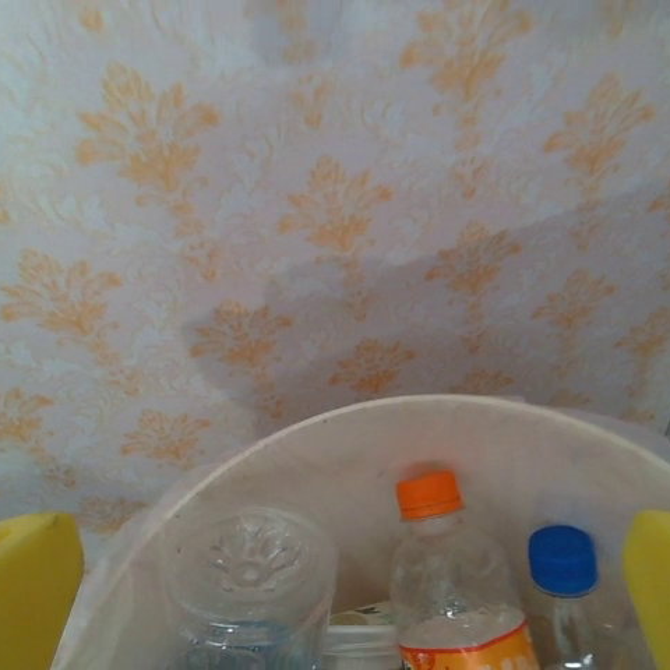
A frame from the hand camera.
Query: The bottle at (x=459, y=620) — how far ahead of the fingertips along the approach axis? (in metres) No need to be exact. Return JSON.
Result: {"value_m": 0.09}
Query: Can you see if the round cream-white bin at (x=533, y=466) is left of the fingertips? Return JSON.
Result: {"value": false}
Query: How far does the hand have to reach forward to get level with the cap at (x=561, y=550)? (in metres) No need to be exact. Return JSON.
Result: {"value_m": 0.11}
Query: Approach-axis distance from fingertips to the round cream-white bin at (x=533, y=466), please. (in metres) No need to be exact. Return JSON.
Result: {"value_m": 0.13}
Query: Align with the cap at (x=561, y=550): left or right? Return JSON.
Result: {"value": "right"}
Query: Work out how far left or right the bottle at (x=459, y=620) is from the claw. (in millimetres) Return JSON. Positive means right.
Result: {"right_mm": 47}
